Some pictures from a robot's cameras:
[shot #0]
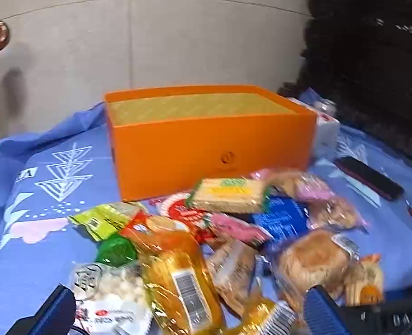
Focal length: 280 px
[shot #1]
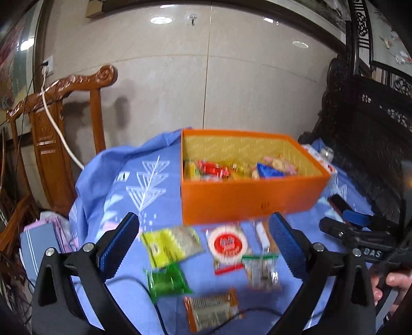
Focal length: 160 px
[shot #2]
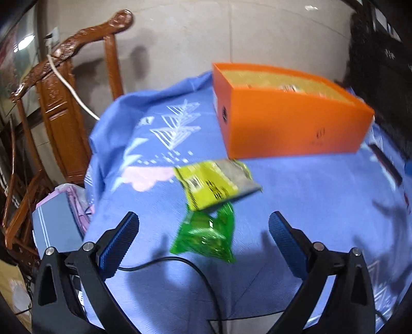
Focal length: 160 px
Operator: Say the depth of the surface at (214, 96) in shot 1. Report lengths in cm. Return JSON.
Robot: {"estimate_cm": 49.1}
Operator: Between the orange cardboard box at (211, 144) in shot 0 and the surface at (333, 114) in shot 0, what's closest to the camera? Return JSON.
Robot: {"estimate": "orange cardboard box at (211, 144) in shot 0"}
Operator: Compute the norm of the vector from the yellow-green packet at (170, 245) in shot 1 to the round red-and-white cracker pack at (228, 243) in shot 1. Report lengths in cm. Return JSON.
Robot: {"estimate_cm": 10.0}
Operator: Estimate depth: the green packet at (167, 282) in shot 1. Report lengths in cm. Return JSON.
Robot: {"estimate_cm": 18.3}
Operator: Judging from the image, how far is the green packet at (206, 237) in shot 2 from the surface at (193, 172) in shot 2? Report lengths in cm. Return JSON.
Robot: {"estimate_cm": 8.5}
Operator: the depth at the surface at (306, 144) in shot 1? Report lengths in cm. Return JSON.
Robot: {"estimate_cm": 48.2}
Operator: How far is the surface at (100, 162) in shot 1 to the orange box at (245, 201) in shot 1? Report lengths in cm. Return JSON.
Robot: {"estimate_cm": 38.4}
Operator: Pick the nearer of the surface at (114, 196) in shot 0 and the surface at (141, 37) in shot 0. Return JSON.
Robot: {"estimate": "surface at (114, 196) in shot 0"}
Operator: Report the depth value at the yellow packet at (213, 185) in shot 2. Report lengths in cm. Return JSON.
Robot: {"estimate_cm": 17.8}
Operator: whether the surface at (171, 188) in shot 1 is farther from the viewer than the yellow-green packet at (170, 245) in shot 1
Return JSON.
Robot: {"estimate": true}
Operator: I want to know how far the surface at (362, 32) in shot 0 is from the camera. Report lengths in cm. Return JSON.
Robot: {"estimate_cm": 61.6}
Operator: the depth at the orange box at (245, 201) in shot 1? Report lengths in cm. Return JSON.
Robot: {"estimate_cm": 27.3}
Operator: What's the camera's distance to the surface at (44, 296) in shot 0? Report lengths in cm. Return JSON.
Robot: {"estimate_cm": 23.2}
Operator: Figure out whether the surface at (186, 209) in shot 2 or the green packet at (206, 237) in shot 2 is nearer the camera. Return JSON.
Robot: {"estimate": "green packet at (206, 237) in shot 2"}
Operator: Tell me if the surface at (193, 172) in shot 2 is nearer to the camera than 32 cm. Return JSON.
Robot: {"estimate": true}
